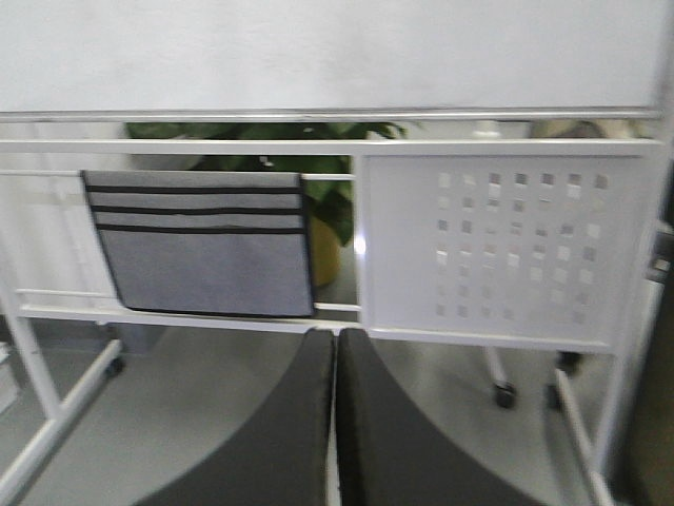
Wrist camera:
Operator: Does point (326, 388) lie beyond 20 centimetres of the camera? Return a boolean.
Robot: false
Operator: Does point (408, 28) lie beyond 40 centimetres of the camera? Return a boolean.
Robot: true
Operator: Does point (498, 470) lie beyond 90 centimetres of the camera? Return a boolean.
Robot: true
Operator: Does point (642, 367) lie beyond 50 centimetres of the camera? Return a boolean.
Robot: true
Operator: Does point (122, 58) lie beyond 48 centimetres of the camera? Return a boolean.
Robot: true
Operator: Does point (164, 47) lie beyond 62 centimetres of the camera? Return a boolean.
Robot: true
